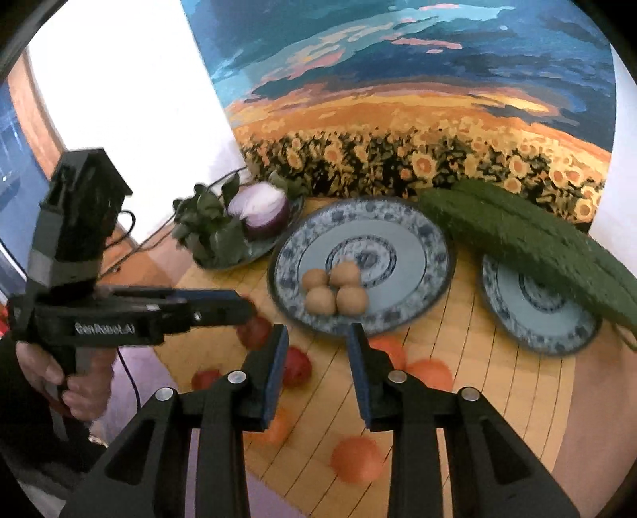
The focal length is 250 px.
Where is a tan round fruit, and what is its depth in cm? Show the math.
Pixel: (319, 299)
Edge pixels: (305, 300), (335, 300)
Size in pixels = 335 - 305 = 30 px
True size ≈ 2.4 cm
Depth = focal length · true size / size in pixels = 250 · 2.4 / 30 = 20.0 cm
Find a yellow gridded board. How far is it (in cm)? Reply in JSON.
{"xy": [326, 411], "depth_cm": 15.6}
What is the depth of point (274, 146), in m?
0.308
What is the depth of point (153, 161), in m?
0.390
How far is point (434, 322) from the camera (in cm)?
17.5
